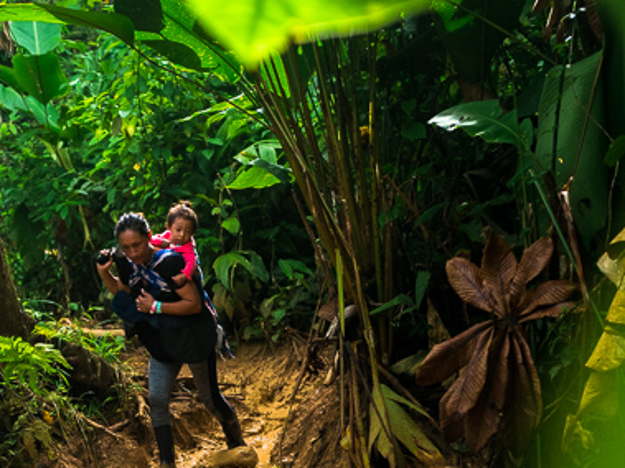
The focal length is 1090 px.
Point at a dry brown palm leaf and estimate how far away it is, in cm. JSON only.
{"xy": [495, 343], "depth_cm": 464.5}
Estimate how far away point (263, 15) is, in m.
1.04
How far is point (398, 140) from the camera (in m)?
5.92
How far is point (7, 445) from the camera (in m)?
6.52
